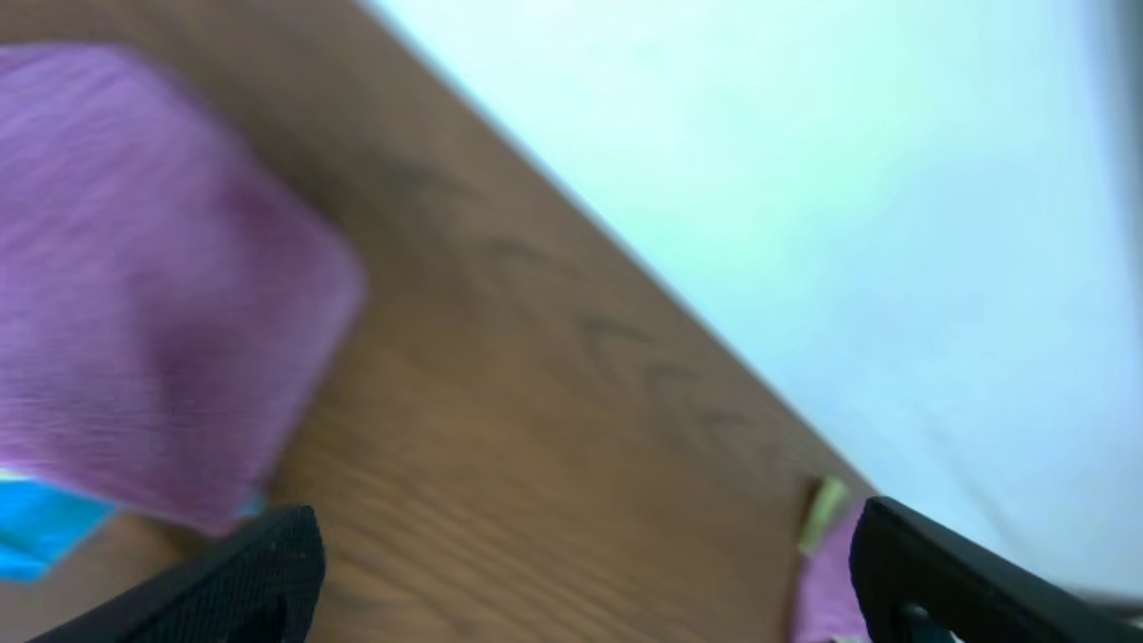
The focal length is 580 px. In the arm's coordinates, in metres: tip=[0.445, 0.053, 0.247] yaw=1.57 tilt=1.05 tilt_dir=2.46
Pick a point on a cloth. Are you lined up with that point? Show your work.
Cloth: pixel (49, 517)
Going straight down, the gripper lands at: (209, 502)
Offset right in the picture ~ -0.040 m
Offset up in the picture ~ -0.006 m
Picture right, in the arm's axes = (cos(yaw), sin(yaw)) = (cos(1.57), sin(1.57)) = (0.001, 1.000)
Picture up, in the arm's axes = (-sin(yaw), cos(yaw)) = (-1.000, 0.001)
Move = offset right * picture right + offset up * picture up = -0.040 * (0.001, 1.000) + (-0.006) * (-1.000, 0.001) = (0.006, -0.040) m
New position = tip + move = (0.445, 0.053) + (0.006, -0.040) = (0.451, 0.013) m
Length of the move = sqrt(0.006**2 + (-0.040)**2) = 0.040 m
Lined up (within 0.02 m)? 0.040 >= 0.02, so no
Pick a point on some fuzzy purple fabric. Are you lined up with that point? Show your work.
Fuzzy purple fabric: pixel (184, 284)
Going straight down, the gripper lands at: (209, 502)
Offset right in the picture ~ -0.025 m
Offset up in the picture ~ 0.076 m
Picture right, in the arm's axes = (cos(yaw), sin(yaw)) = (cos(1.57), sin(1.57)) = (0.001, 1.000)
Picture up, in the arm's axes = (-sin(yaw), cos(yaw)) = (-1.000, 0.001)
Move = offset right * picture right + offset up * picture up = -0.025 * (0.001, 1.000) + 0.076 * (-1.000, 0.001) = (-0.076, -0.025) m
New position = tip + move = (0.445, 0.053) + (-0.076, -0.025) = (0.369, 0.028) m
Length of the move = sqrt((-0.076)**2 + (-0.025)**2) = 0.080 m
Lined up (within 0.02 m)? 0.080 >= 0.02, so no
